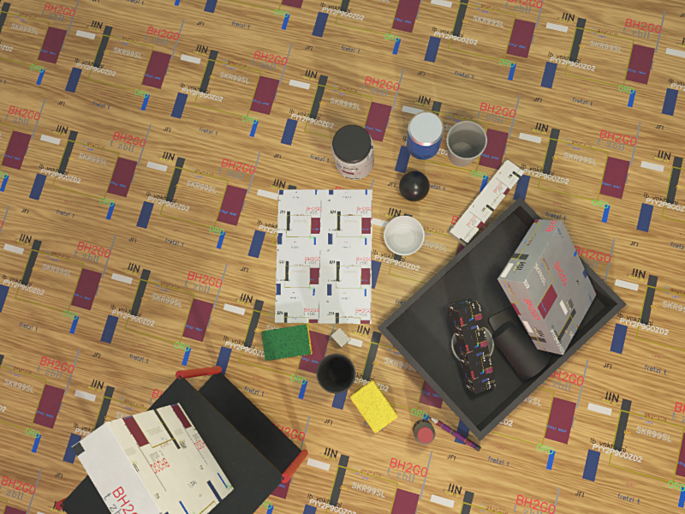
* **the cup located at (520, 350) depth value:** 4.2 ft
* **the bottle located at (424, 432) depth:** 4.1 ft
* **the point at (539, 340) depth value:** 4.1 ft
